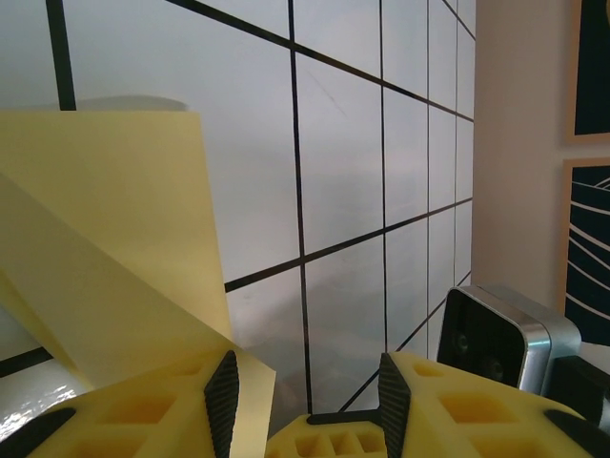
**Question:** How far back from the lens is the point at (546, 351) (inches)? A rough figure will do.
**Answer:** 5 inches

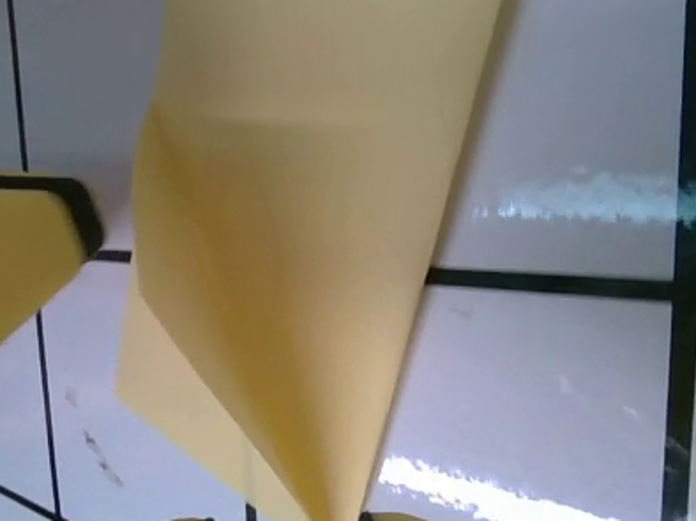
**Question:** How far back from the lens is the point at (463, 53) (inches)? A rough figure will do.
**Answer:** 5 inches

